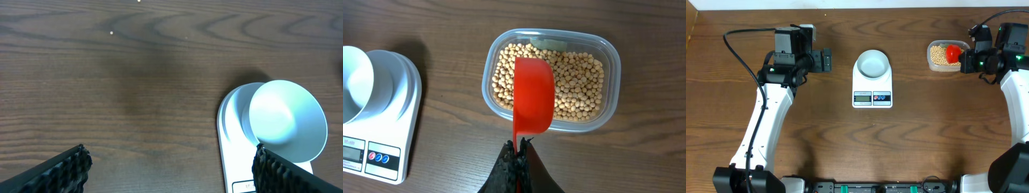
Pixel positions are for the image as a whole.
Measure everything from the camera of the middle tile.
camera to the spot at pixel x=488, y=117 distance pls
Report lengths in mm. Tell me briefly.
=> Maybe 287 millimetres.
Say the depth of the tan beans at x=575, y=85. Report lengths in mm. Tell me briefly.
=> 219 millimetres, roughly.
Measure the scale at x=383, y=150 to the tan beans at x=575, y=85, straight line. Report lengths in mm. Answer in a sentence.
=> That's roughly 324 millimetres.
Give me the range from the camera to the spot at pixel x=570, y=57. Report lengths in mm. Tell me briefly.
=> Somewhere near 231 millimetres.
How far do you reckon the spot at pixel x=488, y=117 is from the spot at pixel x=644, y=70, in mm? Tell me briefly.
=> Looks like 250 millimetres.
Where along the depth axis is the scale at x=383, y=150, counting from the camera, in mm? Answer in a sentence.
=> That's 290 millimetres.
